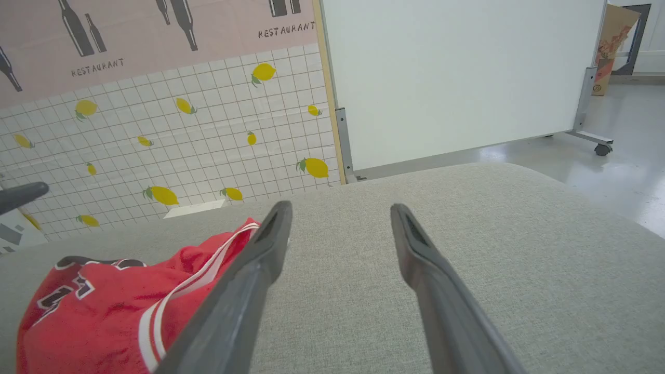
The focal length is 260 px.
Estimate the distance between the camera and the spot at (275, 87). 0.834 m.
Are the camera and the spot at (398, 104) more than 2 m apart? No.
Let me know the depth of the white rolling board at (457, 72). 1.037 m.
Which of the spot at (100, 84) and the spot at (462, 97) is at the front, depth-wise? The spot at (100, 84).
